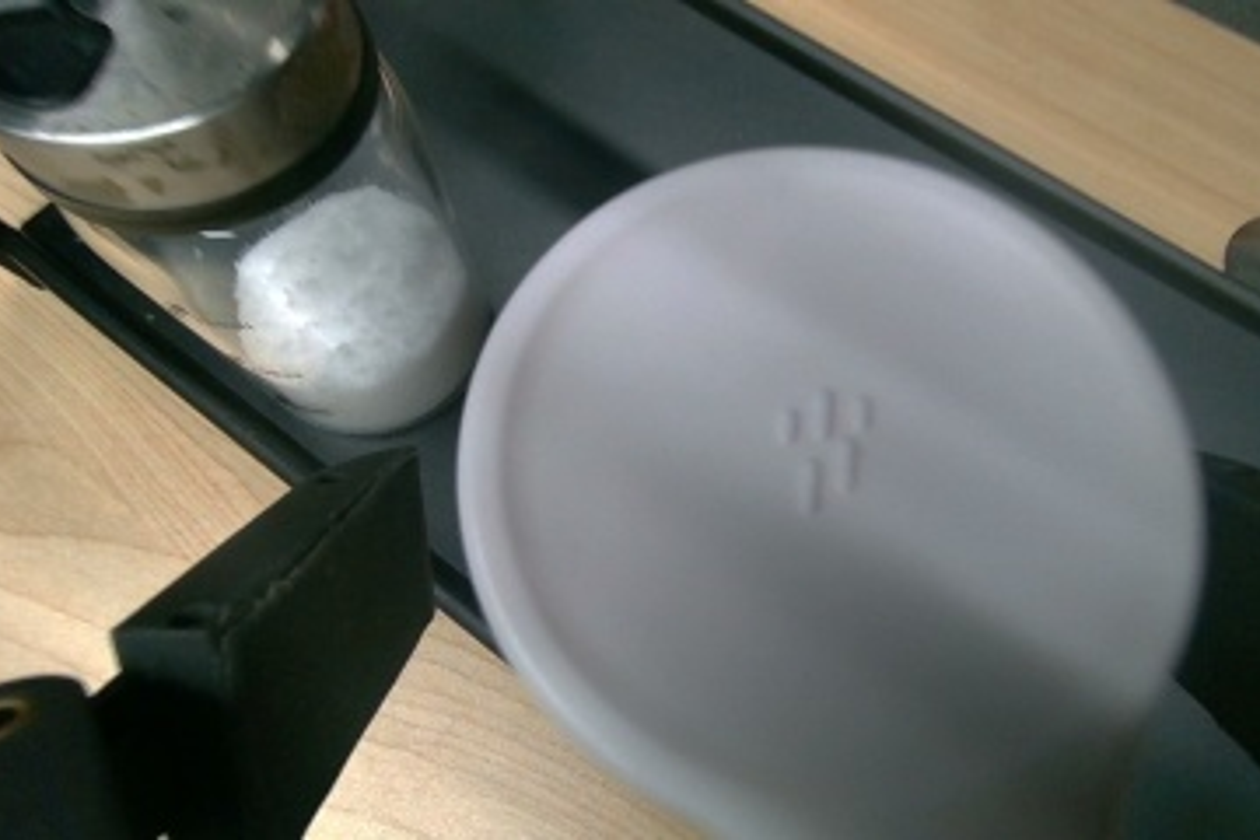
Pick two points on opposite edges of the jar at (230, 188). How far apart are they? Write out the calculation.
True size ≈ 5.7 cm
Endpoints: (137, 282), (372, 47)
Size in pixels = √((372 - 137)² + (282 - 47)²) = 332 px
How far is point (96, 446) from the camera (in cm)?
20.5
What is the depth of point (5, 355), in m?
0.213
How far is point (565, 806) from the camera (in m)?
0.182
